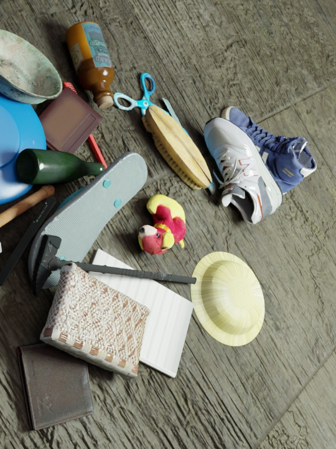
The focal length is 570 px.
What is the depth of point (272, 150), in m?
1.194
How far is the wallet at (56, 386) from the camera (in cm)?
83.7
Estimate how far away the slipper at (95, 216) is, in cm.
91.0
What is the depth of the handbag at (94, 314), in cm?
87.3
